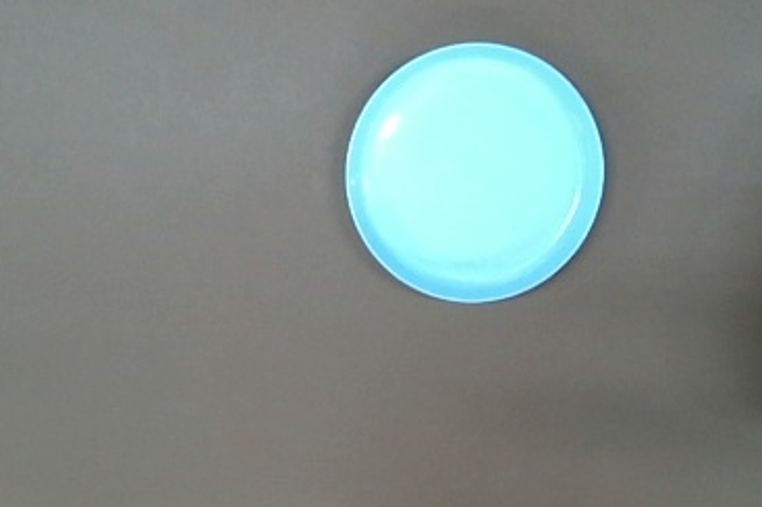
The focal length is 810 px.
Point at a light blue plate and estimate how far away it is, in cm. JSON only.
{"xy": [476, 150], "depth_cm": 58.9}
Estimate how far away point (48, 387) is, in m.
0.661
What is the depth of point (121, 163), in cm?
62.3
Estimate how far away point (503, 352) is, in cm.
62.2
